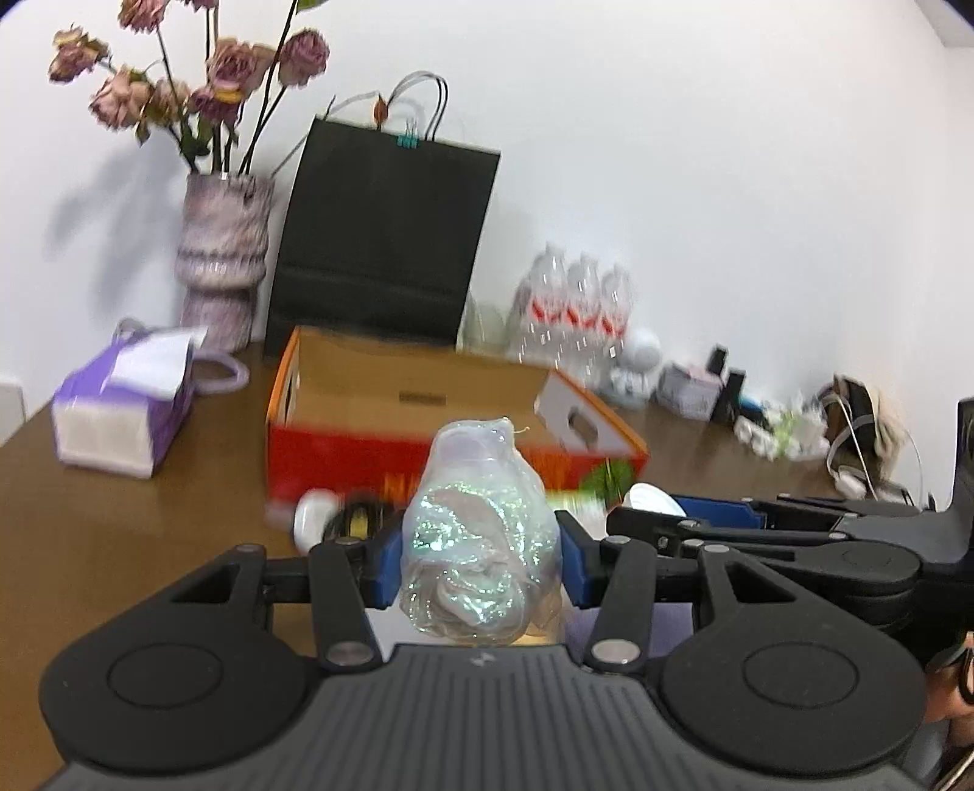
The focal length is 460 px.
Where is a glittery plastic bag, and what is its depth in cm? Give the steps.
Location: (481, 550)
Opposite edges: (403, 532), (559, 532)
Size in pixels = 559 − 403 = 156 px
Real size ≈ 4.5 cm
Depth = focal length × real size / size in pixels = 460 × 4.5 / 156 = 13.3 cm
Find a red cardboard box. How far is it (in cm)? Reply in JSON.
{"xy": [357, 410], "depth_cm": 49.7}
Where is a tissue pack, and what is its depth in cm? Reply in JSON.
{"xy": [109, 426], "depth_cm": 26.2}
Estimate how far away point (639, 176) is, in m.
0.670
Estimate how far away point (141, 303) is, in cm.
56.4
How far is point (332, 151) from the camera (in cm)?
47.6
